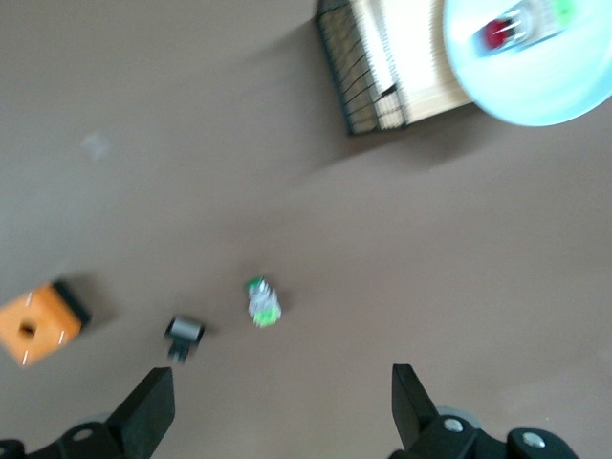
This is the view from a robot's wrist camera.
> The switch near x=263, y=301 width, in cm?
Approx. 4.4 cm
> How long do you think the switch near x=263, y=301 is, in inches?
Approx. 2.8 in
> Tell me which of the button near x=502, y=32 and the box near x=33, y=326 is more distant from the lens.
The box
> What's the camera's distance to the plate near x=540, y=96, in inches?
Approx. 13.8 in
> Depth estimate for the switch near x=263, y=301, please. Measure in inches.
Approx. 20.9 in
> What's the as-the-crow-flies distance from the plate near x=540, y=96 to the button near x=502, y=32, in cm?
Approx. 7.4 cm
